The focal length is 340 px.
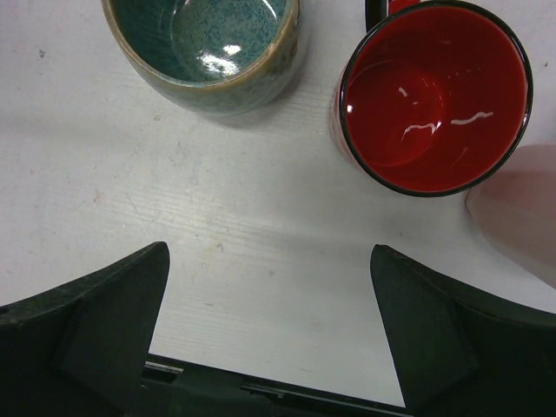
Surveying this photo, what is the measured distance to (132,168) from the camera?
0.839ft

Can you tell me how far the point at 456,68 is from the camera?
195mm

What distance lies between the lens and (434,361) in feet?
0.298

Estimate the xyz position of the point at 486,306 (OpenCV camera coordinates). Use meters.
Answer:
(0.049, 0.023, 0.078)

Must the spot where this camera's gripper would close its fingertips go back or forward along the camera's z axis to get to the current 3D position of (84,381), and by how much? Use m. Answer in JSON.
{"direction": "back", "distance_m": 0.067}

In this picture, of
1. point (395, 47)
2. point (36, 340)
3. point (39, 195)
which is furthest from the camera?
point (39, 195)

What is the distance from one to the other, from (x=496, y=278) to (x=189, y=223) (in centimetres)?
23.8

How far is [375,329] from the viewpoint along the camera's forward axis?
0.271m

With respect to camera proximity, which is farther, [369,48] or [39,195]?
[39,195]

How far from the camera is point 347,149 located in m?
0.173

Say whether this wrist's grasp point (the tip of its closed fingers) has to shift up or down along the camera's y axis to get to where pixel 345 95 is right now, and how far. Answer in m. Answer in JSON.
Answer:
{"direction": "up", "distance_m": 0.071}

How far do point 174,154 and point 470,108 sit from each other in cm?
19.7

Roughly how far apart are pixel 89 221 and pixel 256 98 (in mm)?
172

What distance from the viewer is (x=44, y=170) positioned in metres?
0.259

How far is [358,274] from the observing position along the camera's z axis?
0.863 ft

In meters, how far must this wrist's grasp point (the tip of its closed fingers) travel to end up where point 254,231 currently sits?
0.112

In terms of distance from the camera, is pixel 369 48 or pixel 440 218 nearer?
pixel 369 48

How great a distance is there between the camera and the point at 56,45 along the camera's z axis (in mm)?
241

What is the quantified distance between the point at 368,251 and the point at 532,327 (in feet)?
0.669

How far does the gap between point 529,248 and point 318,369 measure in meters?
0.183

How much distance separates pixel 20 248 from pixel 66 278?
0.044 meters

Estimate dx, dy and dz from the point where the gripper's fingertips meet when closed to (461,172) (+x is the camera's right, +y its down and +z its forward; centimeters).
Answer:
(9.9, -3.7, 2.7)

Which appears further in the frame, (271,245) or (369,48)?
(271,245)

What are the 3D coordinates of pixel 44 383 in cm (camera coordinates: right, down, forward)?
(-4.7, 3.6, 6.8)

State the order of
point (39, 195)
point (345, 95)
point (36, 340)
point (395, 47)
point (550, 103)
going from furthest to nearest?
1. point (39, 195)
2. point (550, 103)
3. point (395, 47)
4. point (345, 95)
5. point (36, 340)

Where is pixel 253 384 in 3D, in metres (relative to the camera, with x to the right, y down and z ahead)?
(-0.019, 0.150, 0.288)

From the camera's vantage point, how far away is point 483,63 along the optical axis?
0.172 metres
